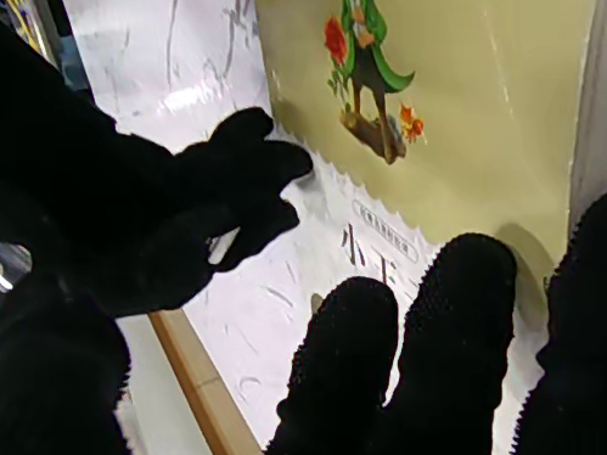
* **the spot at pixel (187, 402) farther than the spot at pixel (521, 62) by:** 32 inches
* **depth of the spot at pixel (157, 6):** 16 inches
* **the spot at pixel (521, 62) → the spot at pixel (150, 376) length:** 36 inches
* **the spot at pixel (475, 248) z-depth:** 5 inches
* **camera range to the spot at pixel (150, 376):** 38 inches
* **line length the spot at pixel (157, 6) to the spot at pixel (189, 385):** 25 inches
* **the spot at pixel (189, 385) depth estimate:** 37 inches
